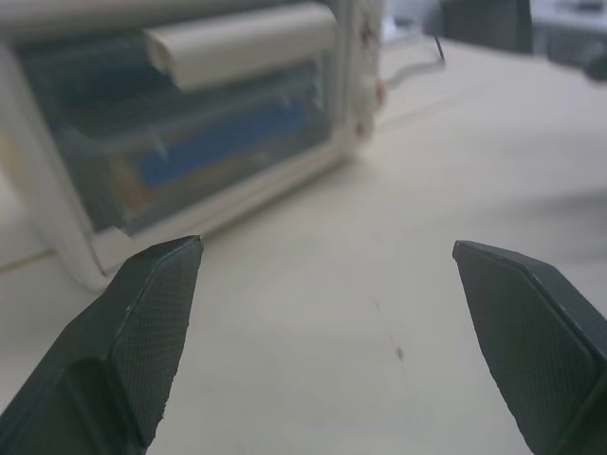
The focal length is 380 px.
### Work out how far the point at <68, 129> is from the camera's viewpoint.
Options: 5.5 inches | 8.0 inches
8.0 inches

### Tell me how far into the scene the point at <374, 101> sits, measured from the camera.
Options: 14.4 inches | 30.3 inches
14.4 inches

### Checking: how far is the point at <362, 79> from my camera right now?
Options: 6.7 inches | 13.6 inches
13.6 inches

